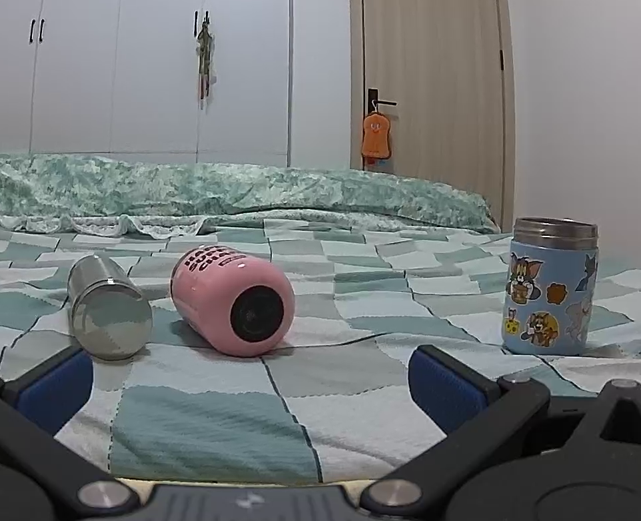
distance from camera to the crumpled green floral quilt at <188, 182>? Answer: Close to 122 centimeters.
At which pixel can you see a bare stainless steel cup, and how far away, in cm? Answer: <109, 315>, 35 centimeters
